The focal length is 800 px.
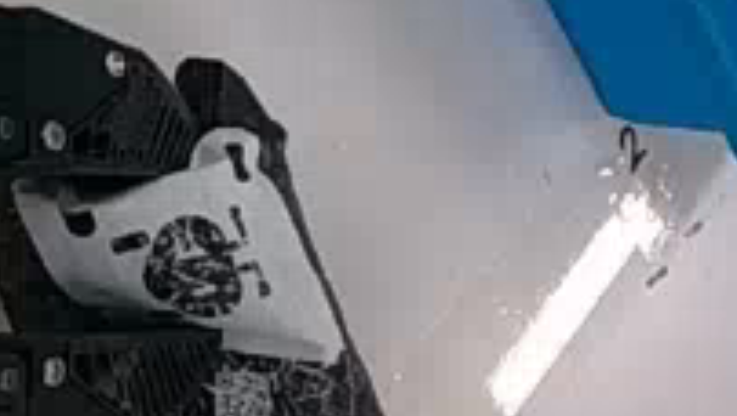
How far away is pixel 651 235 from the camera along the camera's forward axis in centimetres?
32.8

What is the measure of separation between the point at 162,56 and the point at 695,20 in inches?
6.44

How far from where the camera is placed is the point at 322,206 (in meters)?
0.243

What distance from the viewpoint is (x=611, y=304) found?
0.309m

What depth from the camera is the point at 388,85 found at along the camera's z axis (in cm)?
26.1

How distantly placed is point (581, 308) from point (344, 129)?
12.1cm

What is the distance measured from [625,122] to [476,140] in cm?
8.5

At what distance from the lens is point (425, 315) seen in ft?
0.849

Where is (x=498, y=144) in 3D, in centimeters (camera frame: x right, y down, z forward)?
(4.8, -2.3, 28.5)

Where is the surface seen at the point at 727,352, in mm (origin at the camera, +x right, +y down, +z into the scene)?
(167, 67, 349)

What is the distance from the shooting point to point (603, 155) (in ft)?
1.039

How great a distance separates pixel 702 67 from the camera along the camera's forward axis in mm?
258

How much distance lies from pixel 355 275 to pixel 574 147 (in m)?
0.114

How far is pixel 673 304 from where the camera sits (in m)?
0.331

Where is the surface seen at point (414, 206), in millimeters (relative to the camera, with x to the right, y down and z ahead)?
(16, 0, 262)

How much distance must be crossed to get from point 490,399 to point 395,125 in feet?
0.325

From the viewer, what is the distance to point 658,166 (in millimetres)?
335

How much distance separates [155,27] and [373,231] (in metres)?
0.086
